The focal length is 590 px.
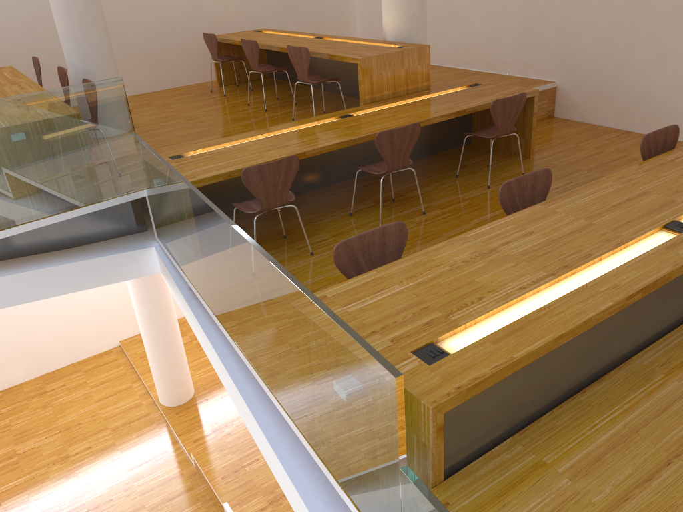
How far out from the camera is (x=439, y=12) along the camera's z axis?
24.3ft

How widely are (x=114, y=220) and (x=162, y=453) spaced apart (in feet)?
10.8

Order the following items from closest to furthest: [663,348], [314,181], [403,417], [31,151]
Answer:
[403,417] < [663,348] < [31,151] < [314,181]

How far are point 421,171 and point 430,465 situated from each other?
3734 mm

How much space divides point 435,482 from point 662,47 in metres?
5.05

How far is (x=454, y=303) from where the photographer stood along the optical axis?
83.7 inches

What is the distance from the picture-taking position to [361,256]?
99.2 inches

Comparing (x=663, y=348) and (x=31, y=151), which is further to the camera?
(x=31, y=151)

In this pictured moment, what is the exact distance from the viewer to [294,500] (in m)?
2.67

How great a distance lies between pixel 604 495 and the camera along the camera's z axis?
5.65 ft

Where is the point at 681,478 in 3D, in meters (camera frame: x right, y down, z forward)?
(1.01, 0.66, 1.75)

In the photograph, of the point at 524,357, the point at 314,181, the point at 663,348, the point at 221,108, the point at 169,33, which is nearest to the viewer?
the point at 524,357

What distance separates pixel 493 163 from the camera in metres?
5.25

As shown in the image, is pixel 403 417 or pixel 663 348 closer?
pixel 403 417

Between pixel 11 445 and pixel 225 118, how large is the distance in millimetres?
4533

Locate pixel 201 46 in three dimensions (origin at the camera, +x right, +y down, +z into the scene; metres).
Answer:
(-1.83, -2.73, 7.71)

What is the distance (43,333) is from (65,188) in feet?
15.6

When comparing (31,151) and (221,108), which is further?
(221,108)

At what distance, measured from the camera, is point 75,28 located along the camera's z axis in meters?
5.19

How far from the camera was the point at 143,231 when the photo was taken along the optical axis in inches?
179

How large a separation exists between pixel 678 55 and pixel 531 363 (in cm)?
457

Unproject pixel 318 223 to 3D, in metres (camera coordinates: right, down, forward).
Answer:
(-0.17, -0.24, 4.36)

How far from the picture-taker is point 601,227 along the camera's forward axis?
2584 millimetres
